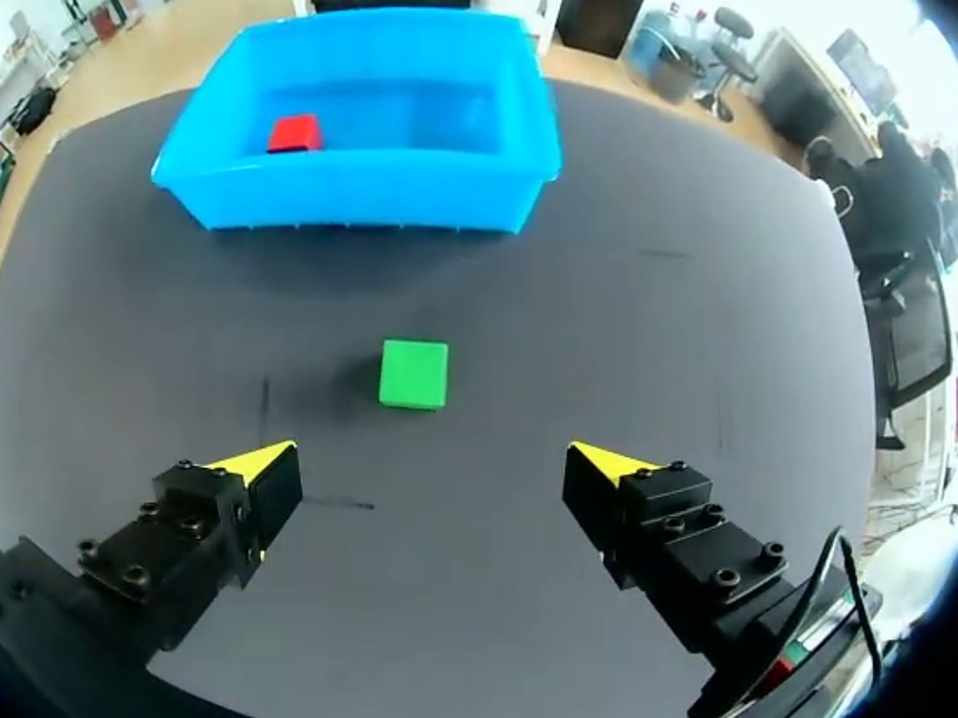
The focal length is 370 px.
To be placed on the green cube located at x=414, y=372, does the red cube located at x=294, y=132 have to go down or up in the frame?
down
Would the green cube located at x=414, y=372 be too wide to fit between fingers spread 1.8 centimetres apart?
yes
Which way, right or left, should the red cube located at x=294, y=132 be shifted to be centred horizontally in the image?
right
